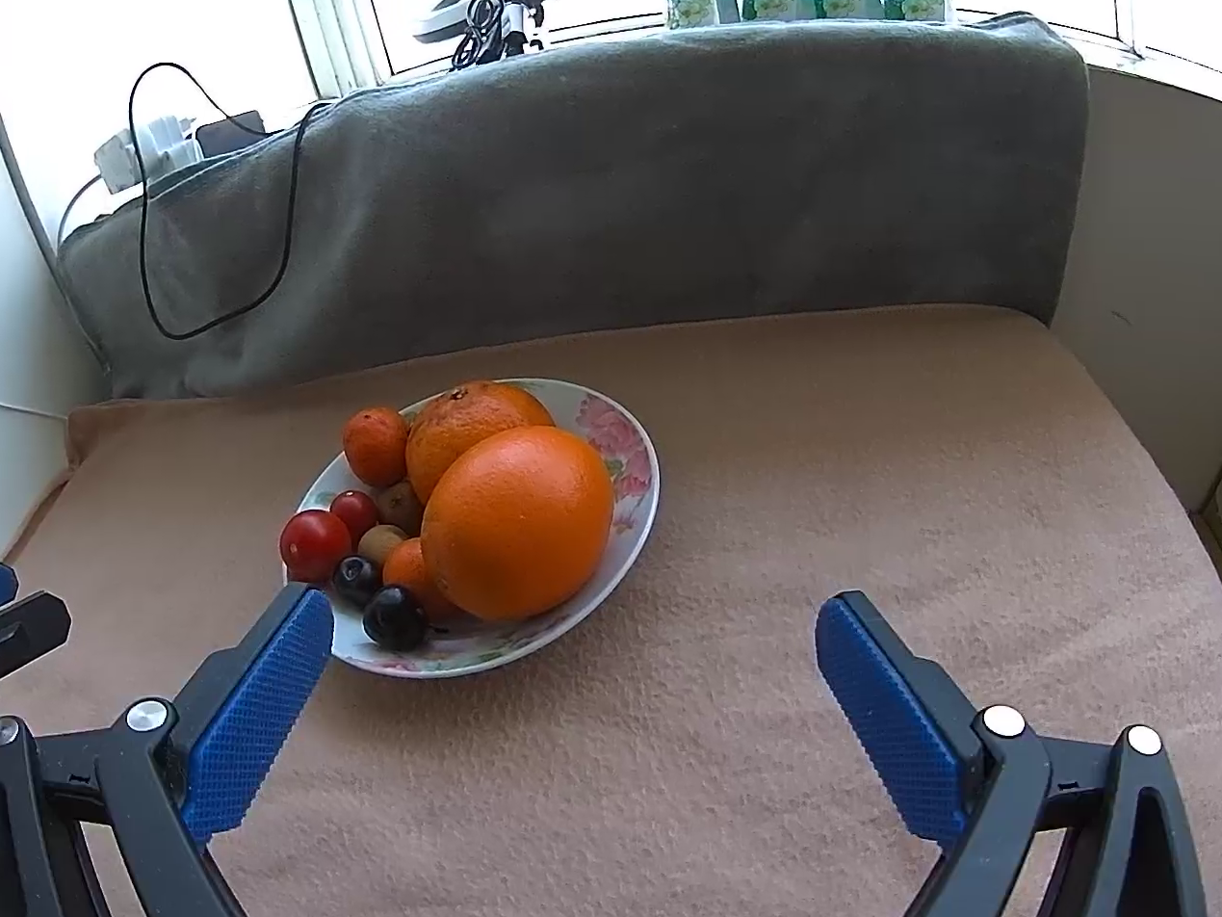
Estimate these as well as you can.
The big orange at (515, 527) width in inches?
about 2.4 inches
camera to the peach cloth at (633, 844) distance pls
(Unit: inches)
about 5.9 inches
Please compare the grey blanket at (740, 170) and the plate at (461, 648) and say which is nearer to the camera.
the plate
